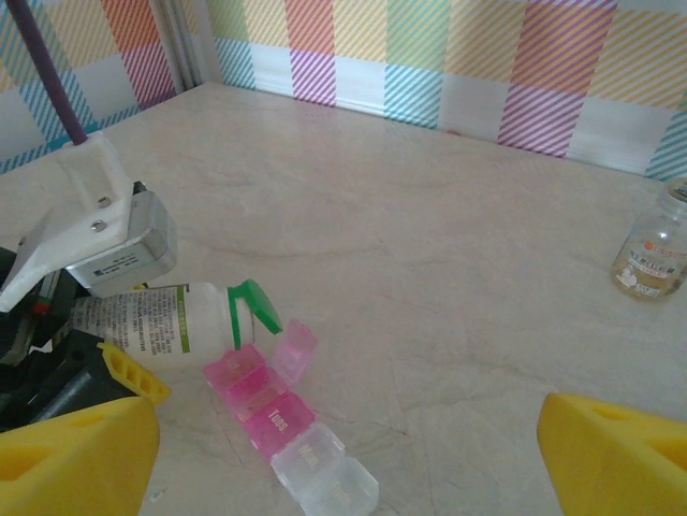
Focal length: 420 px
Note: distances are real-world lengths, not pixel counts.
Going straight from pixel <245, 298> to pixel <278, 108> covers 515 mm.
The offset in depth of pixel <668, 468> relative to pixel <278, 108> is -629 mm.
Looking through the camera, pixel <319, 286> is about 384 mm away.
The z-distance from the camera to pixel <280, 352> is 329 mm.
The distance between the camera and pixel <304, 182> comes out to 518 mm.
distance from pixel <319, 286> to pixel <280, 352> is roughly 78 mm
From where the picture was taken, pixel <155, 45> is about 764 mm away.
